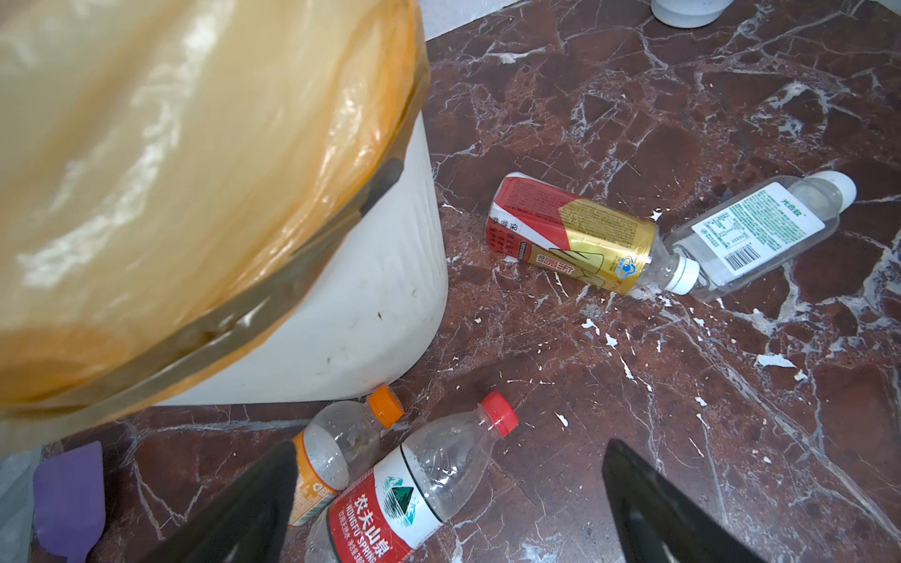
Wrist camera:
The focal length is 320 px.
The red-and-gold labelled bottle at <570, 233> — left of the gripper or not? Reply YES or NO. NO
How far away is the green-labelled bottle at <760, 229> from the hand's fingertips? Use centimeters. 34.6 cm
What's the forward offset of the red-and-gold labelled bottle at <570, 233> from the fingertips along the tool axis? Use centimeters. 20.0 cm
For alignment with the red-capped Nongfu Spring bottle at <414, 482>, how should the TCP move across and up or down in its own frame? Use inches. left 0.9 in / down 5.4 in
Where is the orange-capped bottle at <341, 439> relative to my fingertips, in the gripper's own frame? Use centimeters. left 8.5 cm / down 13.5 cm / forward 11.4 cm
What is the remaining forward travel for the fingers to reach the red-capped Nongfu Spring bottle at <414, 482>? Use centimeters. 8.1 cm
